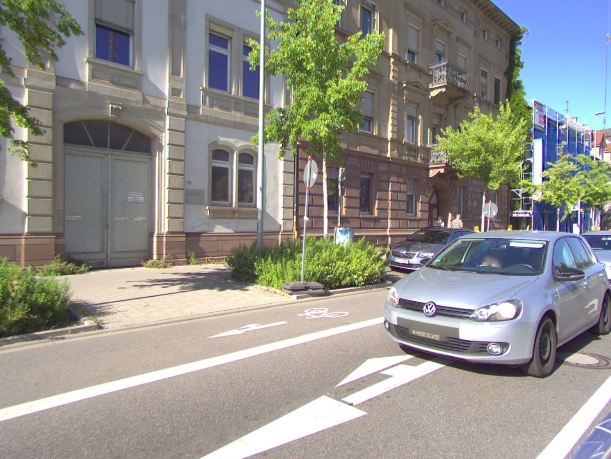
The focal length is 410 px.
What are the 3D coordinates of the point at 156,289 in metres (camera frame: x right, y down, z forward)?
(-3.17, 1.21, 8.49)

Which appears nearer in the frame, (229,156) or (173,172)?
(173,172)

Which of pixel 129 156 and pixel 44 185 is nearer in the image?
pixel 44 185

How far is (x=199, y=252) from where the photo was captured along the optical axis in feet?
42.1

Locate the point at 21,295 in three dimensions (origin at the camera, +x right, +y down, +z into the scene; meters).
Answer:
(-3.98, 0.89, 5.50)

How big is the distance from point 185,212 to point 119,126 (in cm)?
305

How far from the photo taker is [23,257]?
31.1 ft

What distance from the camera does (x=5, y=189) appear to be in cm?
926

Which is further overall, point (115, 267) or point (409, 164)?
point (409, 164)

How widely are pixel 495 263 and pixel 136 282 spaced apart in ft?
23.7

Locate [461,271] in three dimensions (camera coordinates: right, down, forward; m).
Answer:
(1.85, 0.48, 4.97)

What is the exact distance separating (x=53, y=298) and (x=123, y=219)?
6.01 metres

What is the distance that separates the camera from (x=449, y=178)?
23283mm

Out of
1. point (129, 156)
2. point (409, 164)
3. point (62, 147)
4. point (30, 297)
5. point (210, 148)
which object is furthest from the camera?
point (409, 164)

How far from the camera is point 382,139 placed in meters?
19.5

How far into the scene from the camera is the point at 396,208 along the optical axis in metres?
20.1

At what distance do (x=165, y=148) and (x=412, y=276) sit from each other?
920cm

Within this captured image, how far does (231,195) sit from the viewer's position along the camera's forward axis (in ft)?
45.3

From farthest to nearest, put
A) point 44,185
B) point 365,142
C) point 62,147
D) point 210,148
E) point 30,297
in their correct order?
point 365,142 → point 210,148 → point 62,147 → point 44,185 → point 30,297

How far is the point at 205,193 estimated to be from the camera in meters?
12.9

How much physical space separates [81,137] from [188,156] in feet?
9.93

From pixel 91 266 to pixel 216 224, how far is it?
3.96m

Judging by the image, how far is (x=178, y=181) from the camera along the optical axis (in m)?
12.2
